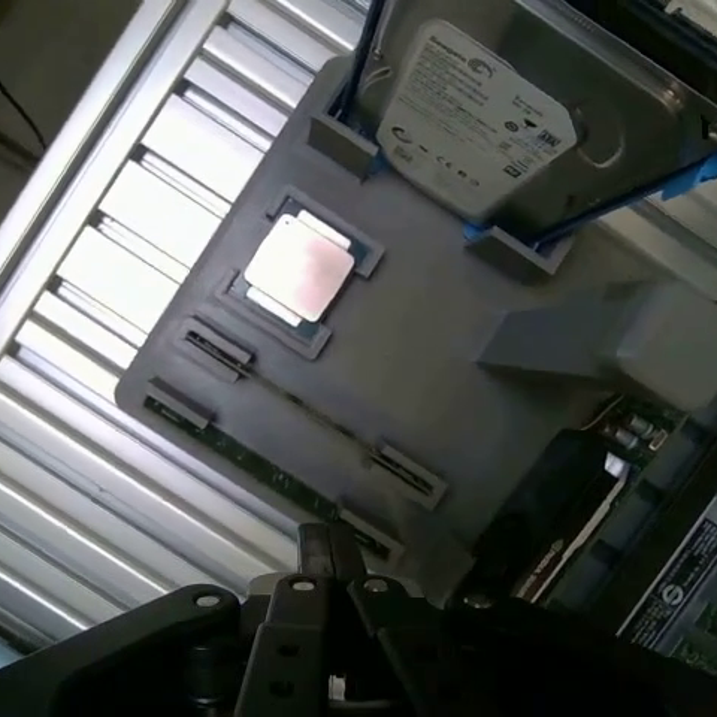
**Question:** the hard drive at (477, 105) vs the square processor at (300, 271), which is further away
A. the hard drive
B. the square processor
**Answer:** B

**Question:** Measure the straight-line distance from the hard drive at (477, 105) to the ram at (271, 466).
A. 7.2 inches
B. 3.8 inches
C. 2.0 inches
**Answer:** A

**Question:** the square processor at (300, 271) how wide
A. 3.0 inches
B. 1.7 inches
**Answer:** B

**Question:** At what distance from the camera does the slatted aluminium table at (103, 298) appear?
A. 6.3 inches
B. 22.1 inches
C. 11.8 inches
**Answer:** C

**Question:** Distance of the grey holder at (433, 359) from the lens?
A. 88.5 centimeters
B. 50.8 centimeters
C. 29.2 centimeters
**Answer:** C

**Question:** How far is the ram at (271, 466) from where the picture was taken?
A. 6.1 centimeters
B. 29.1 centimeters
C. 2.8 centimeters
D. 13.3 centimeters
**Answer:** B

